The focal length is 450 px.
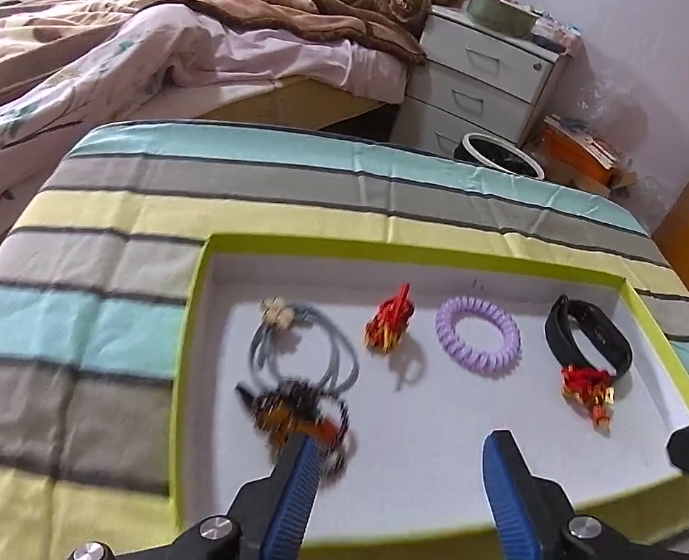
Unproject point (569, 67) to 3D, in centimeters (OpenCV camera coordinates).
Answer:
(77.3, -79.2, 132.6)

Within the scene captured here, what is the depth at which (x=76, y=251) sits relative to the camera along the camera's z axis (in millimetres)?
235

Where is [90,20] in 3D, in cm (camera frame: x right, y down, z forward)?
(-75.6, -75.9, 97.3)

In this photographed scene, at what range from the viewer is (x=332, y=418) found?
0.624ft

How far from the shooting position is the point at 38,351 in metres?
0.178

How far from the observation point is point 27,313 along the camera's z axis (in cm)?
19.3

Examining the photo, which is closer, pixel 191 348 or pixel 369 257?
pixel 191 348

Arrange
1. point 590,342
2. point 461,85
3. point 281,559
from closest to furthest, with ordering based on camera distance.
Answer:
point 281,559
point 590,342
point 461,85

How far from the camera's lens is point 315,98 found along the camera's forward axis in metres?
1.008

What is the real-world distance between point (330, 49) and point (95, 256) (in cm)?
91.2

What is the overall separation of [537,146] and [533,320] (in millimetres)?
1232

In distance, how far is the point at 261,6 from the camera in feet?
2.990

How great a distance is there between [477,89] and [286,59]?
59.5 centimetres

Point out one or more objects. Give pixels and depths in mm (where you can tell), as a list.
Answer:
- purple spiral hair tie [477, 336]
- bead bracelet [301, 414]
- striped cloth [48, 327]: 190 mm
- messy bed [84, 67]: 521 mm
- white tray [192, 397]: 171 mm
- flower [301, 349]: 215 mm

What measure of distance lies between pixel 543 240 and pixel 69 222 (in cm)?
36.4

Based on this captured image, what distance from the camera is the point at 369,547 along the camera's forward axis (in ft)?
0.491

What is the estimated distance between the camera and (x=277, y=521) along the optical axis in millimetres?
79

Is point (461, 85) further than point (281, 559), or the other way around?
point (461, 85)
